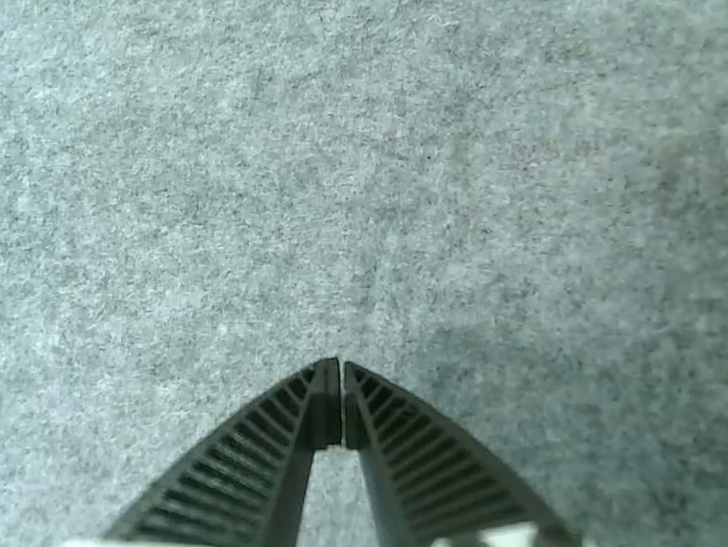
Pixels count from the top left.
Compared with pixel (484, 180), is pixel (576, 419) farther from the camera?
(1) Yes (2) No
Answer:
2
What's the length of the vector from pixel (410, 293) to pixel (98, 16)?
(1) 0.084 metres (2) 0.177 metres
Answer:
2
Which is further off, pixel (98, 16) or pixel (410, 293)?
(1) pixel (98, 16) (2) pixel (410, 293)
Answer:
1
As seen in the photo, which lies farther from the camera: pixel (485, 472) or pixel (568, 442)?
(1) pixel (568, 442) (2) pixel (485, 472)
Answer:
1
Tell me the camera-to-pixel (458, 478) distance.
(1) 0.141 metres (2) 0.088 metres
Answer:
2
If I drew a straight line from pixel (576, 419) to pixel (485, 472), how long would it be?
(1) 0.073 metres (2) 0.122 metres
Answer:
1
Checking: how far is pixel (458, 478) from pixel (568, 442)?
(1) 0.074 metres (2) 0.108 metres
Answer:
1
